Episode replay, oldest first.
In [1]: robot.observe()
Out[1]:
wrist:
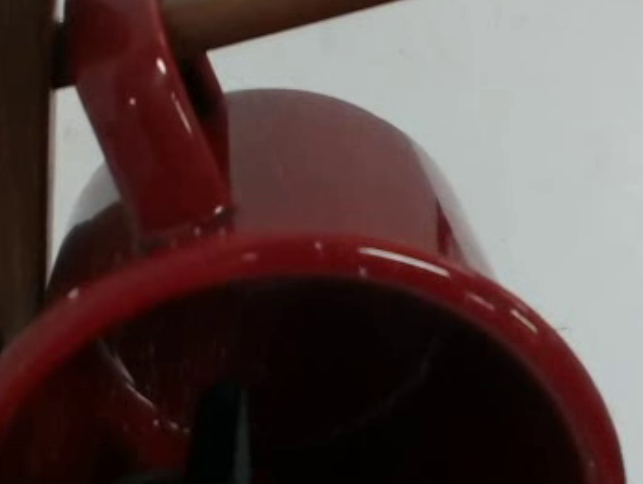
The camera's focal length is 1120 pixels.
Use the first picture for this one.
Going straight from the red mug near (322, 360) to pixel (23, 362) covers 11.2 centimeters.
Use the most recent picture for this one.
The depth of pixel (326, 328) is 24.5 centimeters.
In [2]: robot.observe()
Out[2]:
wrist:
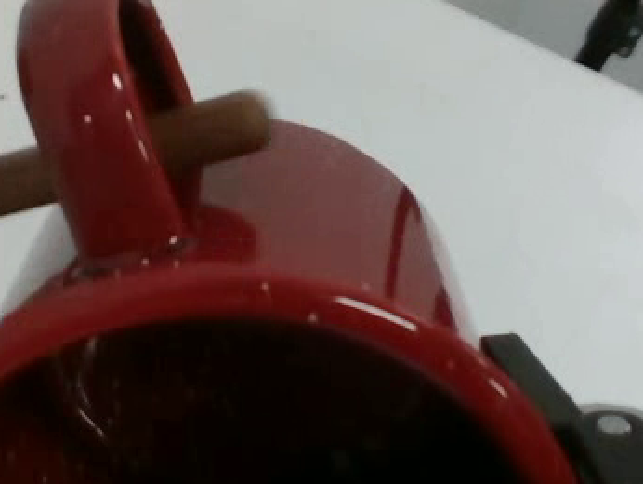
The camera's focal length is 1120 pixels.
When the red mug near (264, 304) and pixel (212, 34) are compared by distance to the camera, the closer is the red mug near (264, 304).
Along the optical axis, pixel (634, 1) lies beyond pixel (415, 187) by 19.6 centimeters.
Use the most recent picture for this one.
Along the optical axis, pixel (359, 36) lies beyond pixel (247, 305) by 48.7 centimeters.
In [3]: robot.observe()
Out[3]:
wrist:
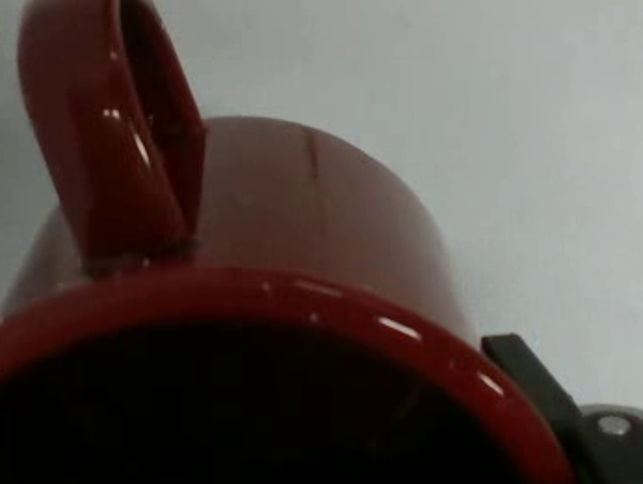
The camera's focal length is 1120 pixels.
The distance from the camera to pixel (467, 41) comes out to 30.5 centimeters.
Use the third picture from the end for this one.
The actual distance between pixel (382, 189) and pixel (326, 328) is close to 8.1 centimeters.
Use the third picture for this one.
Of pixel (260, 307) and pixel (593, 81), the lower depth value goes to pixel (260, 307).
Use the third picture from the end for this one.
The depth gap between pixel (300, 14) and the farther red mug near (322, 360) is 9.4 centimeters.
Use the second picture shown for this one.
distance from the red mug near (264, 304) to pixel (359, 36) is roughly 50.2 centimeters
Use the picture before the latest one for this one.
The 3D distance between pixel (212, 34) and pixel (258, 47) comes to 2.5 centimeters.
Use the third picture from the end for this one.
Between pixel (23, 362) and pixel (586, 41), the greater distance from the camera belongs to pixel (586, 41).
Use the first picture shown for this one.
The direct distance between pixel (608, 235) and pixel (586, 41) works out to 11.8 centimeters.
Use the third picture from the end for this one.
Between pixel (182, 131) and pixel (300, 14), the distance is 2.3 centimeters.
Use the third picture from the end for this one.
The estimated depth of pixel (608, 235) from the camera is 52.1 centimeters.
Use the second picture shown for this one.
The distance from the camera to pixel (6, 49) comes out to 55.1 centimeters.
